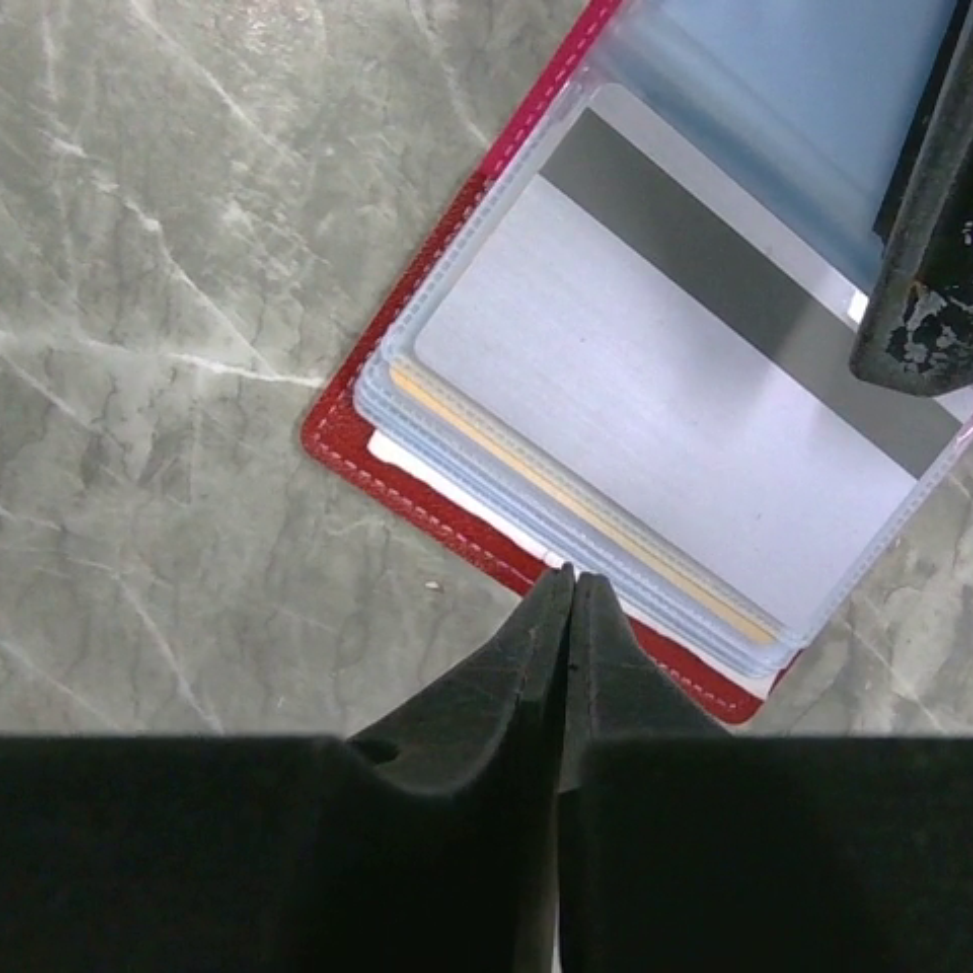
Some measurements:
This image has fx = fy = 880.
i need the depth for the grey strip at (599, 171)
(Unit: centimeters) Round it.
The depth is 14 cm.
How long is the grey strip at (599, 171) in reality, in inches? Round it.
Somewhere around 3 in.
